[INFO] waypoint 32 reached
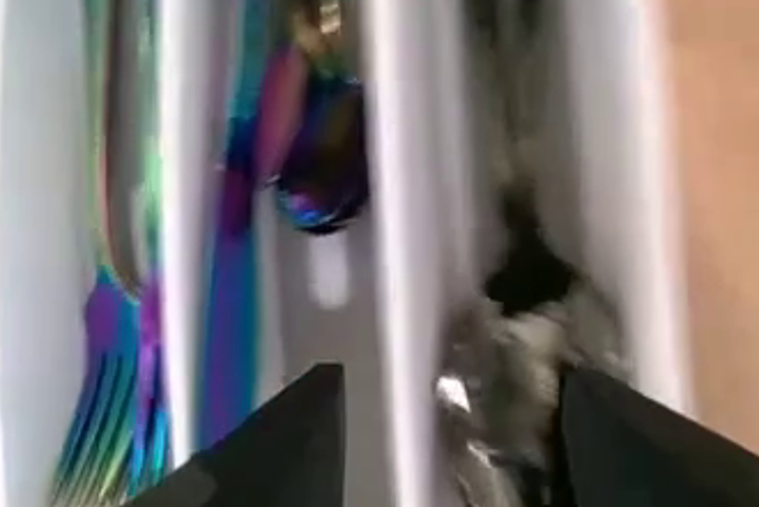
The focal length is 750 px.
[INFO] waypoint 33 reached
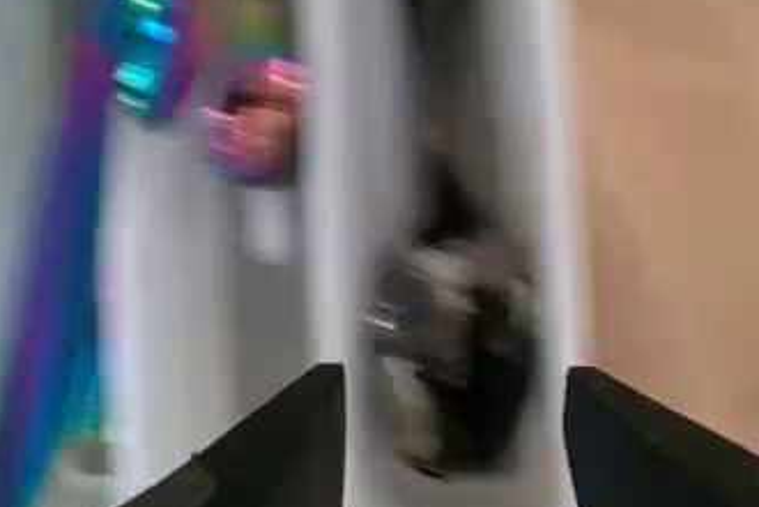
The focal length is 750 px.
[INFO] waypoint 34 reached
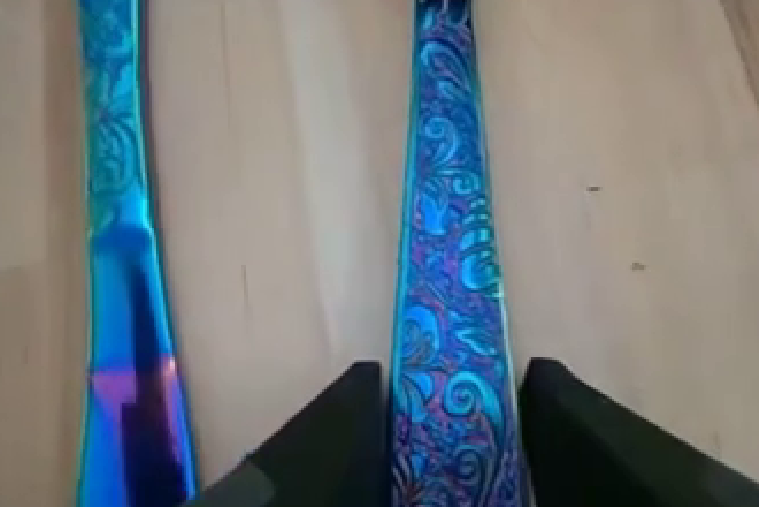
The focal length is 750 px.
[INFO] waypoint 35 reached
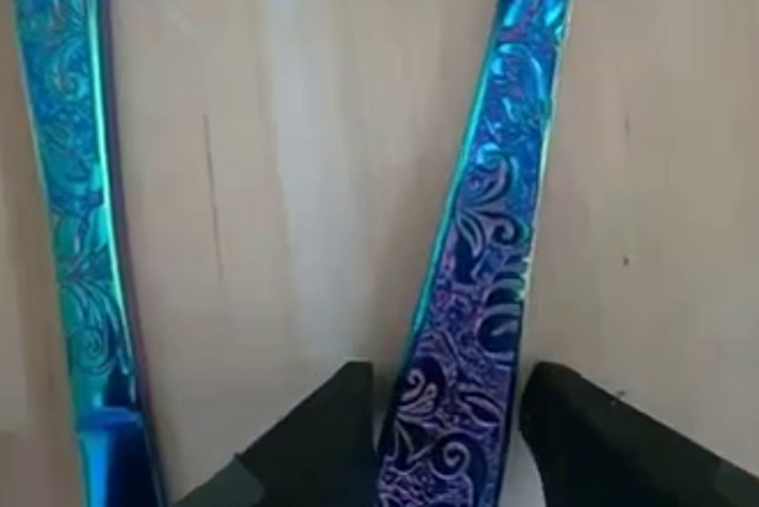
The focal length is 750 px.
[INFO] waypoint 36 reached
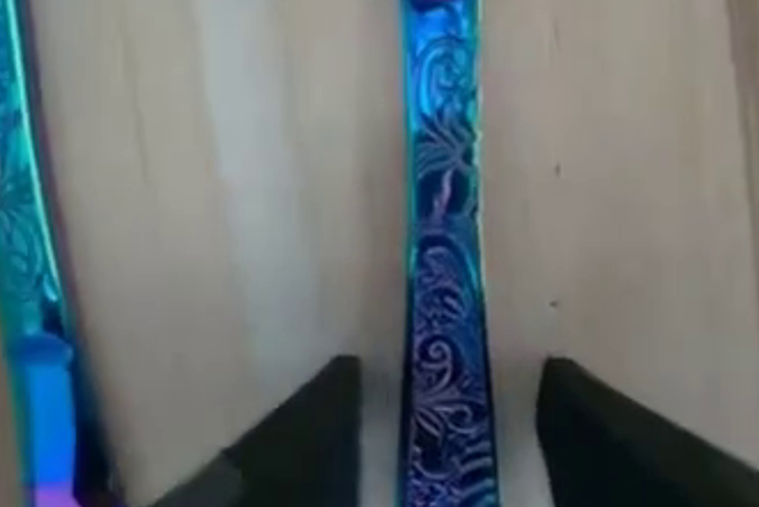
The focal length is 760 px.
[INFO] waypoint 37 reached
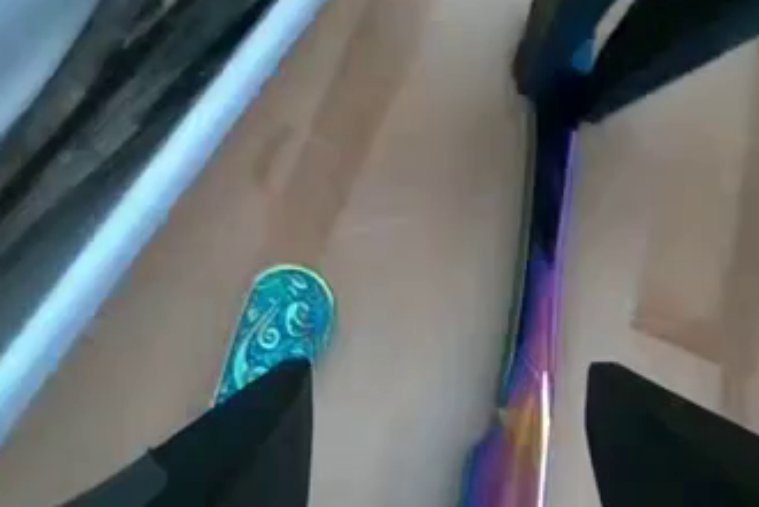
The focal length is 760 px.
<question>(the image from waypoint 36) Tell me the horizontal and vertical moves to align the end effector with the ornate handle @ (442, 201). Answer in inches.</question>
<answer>Left by 0 inches, then up by 1 inch.</answer>
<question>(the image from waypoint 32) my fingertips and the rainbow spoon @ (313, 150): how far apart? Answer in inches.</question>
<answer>About 4 inches.</answer>
